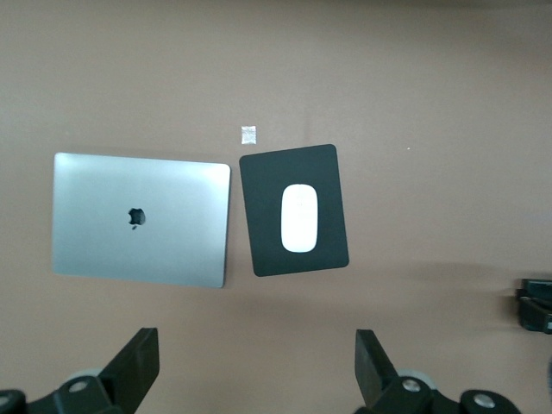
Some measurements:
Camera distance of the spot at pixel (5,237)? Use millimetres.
around 592 millimetres

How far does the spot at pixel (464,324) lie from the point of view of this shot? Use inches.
around 22.1 inches

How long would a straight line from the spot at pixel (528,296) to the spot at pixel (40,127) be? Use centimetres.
around 87.9 centimetres

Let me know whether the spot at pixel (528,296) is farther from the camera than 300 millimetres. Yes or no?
yes

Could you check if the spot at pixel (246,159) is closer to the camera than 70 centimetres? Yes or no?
yes

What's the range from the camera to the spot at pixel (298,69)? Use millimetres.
around 548 millimetres

